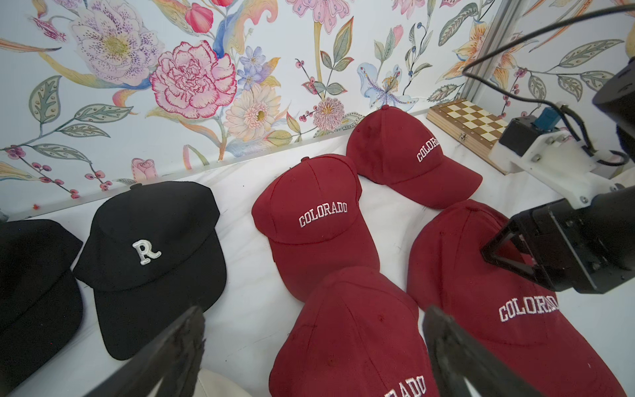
What's the approach-axis offset to the black cap at (150, 263) from the fingertips? Use millimeters.
=> 165
From this vantage point, how far off is the dark red cap at (305, 211)? Use millimeters.
=> 324
How much left-right adjustment before the fingers are lined up with the dark red cap at (305, 211)? Use millimeters. Count right as positive.
=> -13
Need the left-right offset of the black cap at (150, 263) wrt the fingertips. Use millimeters. Count right as positive.
=> -220
